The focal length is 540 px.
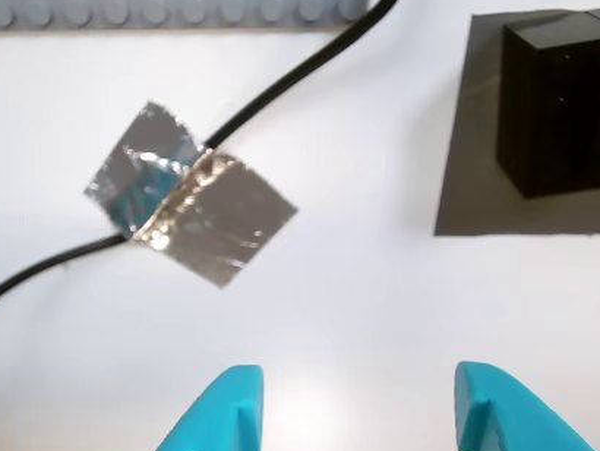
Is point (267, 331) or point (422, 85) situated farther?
point (267, 331)

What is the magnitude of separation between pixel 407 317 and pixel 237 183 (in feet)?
0.21

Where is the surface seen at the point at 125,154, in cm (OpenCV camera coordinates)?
(-4.2, -1.7, 13.0)

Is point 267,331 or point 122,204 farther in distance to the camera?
point 267,331

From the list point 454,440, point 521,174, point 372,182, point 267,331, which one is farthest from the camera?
point 454,440

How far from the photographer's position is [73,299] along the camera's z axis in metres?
0.15

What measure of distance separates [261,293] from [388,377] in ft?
0.17

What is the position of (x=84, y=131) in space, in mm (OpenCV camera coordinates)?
(-50, -22, 128)

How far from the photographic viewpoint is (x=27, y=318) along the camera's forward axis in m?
0.16

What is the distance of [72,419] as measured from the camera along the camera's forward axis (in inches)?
6.99

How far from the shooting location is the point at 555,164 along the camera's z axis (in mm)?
110

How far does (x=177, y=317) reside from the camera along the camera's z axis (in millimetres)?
156

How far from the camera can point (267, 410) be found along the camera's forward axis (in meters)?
0.18

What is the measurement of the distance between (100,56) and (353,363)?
10.9cm

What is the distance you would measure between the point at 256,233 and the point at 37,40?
6.5 cm

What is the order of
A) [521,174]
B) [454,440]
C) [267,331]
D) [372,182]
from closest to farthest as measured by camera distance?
[521,174] < [372,182] < [267,331] < [454,440]

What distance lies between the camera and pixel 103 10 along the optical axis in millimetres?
116

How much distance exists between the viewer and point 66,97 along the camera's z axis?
12.5 centimetres

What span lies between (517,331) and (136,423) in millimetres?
126

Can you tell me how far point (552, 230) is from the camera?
0.14 meters

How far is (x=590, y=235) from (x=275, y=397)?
101 mm

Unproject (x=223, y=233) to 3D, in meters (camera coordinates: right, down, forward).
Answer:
(-0.020, 0.002, 0.142)

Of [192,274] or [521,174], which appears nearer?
[521,174]
